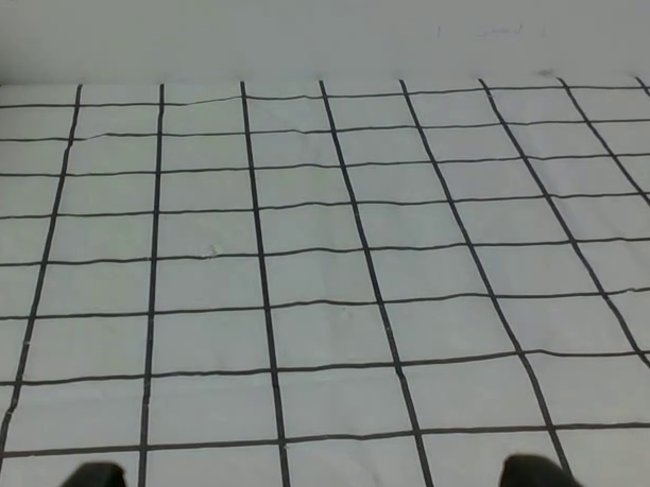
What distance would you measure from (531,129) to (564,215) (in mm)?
89

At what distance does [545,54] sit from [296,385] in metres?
0.32

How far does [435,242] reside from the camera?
0.44 meters

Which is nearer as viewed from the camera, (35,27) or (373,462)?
(373,462)

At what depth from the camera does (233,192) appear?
47.0 centimetres

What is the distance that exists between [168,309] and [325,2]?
24.3 centimetres

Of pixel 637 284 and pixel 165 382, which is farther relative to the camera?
pixel 637 284

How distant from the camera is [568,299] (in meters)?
0.40

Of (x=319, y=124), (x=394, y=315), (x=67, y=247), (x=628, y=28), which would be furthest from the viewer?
(x=628, y=28)

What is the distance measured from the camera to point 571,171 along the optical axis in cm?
49.3

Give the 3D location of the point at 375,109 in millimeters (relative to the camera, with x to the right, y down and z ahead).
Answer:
(28, -75, 548)

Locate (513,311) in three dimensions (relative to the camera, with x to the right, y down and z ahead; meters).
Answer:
(0.077, 0.028, 0.395)

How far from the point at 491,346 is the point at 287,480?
0.347ft

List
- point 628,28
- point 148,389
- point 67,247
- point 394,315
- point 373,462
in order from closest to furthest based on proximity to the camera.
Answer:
1. point 373,462
2. point 148,389
3. point 394,315
4. point 67,247
5. point 628,28

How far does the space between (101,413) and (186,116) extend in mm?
242

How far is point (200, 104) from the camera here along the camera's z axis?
55.0 cm

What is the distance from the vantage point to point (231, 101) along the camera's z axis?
555mm

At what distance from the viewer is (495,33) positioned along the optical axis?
573 mm

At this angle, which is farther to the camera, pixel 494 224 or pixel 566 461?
pixel 494 224

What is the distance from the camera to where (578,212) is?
46.1 cm

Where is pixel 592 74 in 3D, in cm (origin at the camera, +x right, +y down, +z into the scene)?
(16.0, -10.1, 59.1)

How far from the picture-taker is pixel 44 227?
1.443 ft

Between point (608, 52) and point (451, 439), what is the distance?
1.095ft
